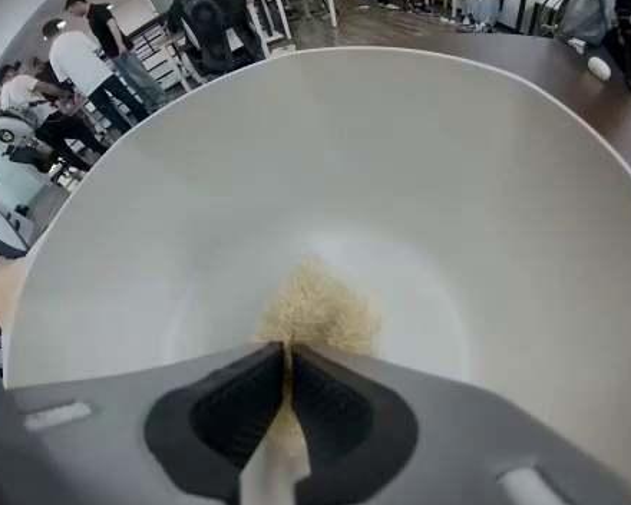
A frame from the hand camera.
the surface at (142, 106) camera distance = 165.0 centimeters
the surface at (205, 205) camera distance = 14.0 centimeters
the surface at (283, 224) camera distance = 15.3 centimeters
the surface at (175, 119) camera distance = 10.4 centimeters
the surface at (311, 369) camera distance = 8.8 centimeters
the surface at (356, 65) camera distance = 9.4 centimeters
